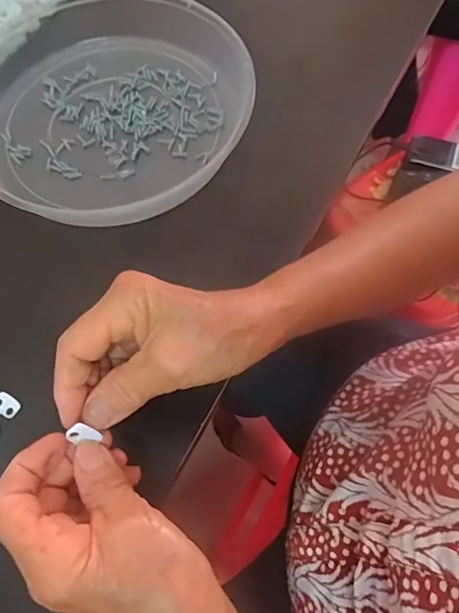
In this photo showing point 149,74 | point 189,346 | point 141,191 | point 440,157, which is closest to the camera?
point 189,346

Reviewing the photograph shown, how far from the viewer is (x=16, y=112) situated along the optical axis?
414mm

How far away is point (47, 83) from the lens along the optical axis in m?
0.43

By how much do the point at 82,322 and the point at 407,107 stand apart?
1.08m

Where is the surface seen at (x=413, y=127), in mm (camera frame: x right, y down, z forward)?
(418, -405, 1122)

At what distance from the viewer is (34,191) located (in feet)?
1.24

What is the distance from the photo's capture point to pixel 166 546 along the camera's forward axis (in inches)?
7.87

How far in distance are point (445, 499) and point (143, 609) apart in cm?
15.4

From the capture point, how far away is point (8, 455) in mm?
291

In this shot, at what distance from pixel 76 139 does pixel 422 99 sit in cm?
92.7

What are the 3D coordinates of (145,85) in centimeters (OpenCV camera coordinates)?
(-7.5, -19.5, 42.7)

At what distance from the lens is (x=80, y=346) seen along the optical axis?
0.741 feet

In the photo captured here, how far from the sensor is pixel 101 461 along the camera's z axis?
0.23 m

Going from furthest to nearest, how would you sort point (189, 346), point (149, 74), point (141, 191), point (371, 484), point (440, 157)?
point (440, 157) > point (149, 74) > point (141, 191) > point (371, 484) > point (189, 346)

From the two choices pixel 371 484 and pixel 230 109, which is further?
pixel 230 109

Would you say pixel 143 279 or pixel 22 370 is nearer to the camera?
pixel 143 279

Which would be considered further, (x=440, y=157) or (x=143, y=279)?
(x=440, y=157)

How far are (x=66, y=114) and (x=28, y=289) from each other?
174 mm

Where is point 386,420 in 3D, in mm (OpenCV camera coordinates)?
(117, 86, 352)

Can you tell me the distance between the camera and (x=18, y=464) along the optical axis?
0.22 meters

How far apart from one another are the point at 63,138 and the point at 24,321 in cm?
16.9

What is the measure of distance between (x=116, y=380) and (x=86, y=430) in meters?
0.03

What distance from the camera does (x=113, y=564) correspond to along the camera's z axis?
18.8cm
